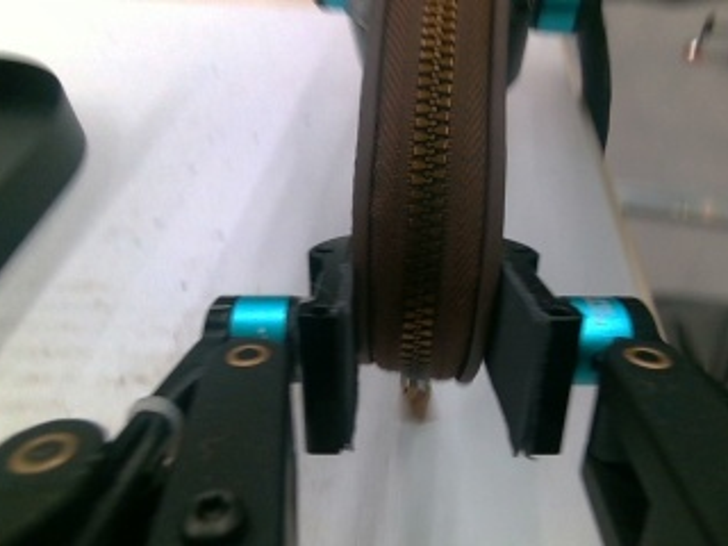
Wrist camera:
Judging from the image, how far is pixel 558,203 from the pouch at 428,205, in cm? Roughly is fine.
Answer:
Approx. 19 cm.
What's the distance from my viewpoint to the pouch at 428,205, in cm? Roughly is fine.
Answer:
Approx. 9 cm.
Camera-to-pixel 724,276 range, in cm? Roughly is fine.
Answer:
Approx. 104 cm.
